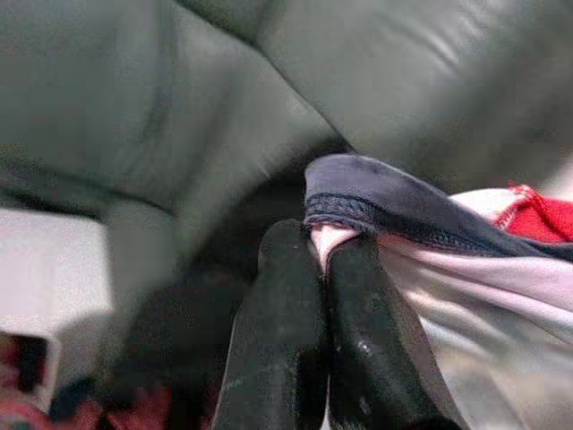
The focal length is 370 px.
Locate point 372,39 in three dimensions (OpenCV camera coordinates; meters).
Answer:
(0.118, -0.246, 0.511)

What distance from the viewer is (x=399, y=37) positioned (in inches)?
18.46

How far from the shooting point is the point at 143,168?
0.876 metres

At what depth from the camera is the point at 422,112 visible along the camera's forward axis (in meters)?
0.444

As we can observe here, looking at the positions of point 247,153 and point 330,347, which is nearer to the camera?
point 330,347

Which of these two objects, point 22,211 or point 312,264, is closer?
point 312,264

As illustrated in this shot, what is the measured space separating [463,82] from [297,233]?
1.392 feet

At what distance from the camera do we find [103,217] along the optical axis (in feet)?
3.262

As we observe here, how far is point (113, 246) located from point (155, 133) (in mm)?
314

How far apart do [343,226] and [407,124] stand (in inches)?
16.42

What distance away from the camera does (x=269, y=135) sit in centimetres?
69.5

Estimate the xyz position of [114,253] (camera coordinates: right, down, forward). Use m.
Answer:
(-0.438, 0.103, 0.900)

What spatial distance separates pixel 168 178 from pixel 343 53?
1.751 ft

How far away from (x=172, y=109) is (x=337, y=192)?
81.6 cm

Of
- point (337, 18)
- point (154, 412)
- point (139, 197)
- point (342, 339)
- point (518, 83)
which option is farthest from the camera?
point (139, 197)

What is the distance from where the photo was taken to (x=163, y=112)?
815mm

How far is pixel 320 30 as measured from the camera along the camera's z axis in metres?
0.619

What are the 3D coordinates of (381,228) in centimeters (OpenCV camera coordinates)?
(2.2, 0.4, 8.6)

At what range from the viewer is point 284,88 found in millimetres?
686

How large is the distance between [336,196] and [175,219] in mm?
933

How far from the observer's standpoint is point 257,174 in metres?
0.705

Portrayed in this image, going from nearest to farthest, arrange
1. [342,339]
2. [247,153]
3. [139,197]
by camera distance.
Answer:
[342,339]
[247,153]
[139,197]

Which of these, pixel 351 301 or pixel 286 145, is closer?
pixel 351 301
